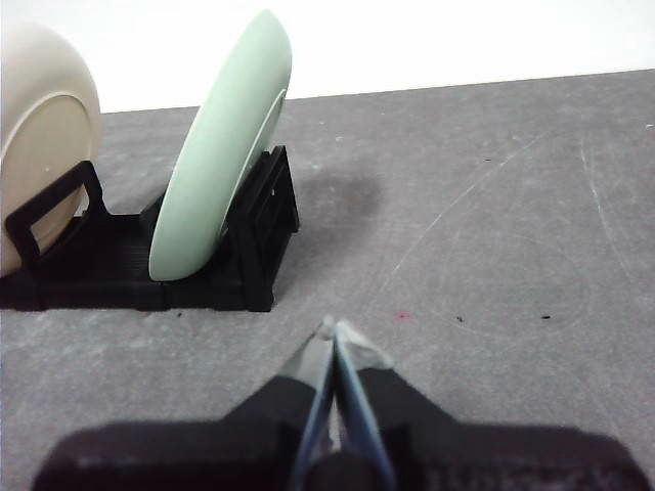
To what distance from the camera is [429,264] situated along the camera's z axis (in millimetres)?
350

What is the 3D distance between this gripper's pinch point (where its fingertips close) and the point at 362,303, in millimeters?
191

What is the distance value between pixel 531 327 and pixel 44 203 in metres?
0.359

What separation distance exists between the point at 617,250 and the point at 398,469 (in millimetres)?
342

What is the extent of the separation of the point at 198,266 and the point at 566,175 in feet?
1.154

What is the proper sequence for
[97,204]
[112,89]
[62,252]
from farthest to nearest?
[112,89], [97,204], [62,252]

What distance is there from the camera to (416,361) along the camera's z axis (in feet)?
0.899

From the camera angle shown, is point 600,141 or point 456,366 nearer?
point 456,366

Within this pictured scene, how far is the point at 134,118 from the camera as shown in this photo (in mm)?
765

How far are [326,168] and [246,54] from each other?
10.75 inches

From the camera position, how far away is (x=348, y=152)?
54.9cm

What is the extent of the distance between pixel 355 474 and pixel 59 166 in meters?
0.370

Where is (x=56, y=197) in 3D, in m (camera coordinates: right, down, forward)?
(-0.220, -0.036, 0.366)

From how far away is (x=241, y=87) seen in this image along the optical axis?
245 mm

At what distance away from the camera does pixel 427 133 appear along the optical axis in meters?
0.571

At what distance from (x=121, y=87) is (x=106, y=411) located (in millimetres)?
680

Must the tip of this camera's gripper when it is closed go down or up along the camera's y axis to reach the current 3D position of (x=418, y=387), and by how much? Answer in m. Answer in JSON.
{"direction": "down", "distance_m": 0.054}

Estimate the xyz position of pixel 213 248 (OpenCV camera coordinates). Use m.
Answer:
(-0.077, 0.003, 0.292)

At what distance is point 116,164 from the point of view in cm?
59.9

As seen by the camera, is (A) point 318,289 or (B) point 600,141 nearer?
(A) point 318,289

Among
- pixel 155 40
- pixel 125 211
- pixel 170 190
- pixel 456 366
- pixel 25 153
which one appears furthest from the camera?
pixel 155 40

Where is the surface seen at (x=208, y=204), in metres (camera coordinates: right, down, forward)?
(-0.069, -0.022, 0.250)

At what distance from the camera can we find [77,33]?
29.48 inches

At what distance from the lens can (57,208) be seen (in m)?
0.379

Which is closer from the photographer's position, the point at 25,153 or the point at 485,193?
the point at 25,153

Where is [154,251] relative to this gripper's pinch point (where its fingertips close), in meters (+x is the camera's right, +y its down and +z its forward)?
(-0.103, -0.022, 0.128)

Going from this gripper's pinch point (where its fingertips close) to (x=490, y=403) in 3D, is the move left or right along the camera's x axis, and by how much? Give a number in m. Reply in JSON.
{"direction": "right", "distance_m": 0.082}
